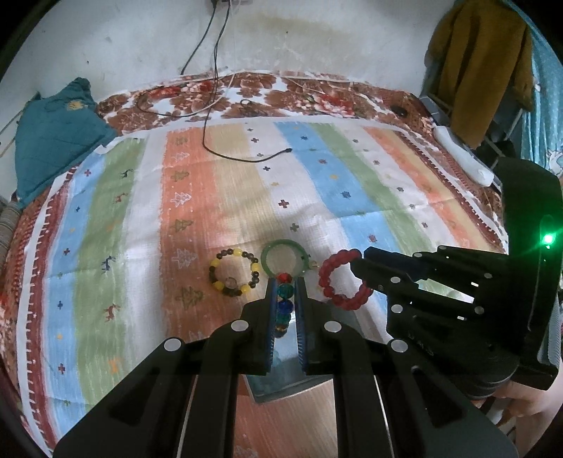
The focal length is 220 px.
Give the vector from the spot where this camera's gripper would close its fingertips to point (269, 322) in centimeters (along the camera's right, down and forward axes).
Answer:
(-0.6, 0.2, -4.8)

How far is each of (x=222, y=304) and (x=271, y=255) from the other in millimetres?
109

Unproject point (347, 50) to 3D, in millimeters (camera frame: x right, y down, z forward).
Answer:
(293, -863, 724)

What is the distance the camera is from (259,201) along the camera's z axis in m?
0.402

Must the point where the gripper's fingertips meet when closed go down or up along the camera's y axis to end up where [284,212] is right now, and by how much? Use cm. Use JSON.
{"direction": "up", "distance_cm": 7.2}

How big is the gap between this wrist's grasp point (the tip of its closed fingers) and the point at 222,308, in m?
0.184

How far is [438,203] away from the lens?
520 millimetres

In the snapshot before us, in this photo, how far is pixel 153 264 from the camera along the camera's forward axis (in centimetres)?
28.9

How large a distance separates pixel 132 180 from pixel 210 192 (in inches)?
7.68

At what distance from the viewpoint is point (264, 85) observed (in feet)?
2.325

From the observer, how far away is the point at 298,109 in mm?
690

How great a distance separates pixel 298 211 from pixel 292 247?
78 millimetres

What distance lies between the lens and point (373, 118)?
0.781 metres

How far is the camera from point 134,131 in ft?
1.622

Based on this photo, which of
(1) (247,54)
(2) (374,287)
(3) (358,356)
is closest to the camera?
(3) (358,356)

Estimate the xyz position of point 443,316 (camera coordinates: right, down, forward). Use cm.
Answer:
(8.7, 4.7, 8.9)

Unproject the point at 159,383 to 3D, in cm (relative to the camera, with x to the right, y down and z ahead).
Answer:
(-3.8, 4.5, 4.5)

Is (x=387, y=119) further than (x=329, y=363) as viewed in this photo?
Yes

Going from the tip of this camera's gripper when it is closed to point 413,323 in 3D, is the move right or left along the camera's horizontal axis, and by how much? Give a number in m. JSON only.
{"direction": "right", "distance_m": 0.067}

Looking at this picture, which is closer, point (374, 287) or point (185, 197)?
point (374, 287)

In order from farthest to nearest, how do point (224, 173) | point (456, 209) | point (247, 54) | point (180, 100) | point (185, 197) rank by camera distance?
point (247, 54)
point (180, 100)
point (456, 209)
point (224, 173)
point (185, 197)

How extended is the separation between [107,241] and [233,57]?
0.833 meters

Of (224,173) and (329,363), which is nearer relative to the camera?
(329,363)

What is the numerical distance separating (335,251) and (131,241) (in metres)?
0.353

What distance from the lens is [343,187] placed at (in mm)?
464

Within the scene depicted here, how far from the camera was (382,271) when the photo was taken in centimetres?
14.6

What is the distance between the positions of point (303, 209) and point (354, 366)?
36.0 cm
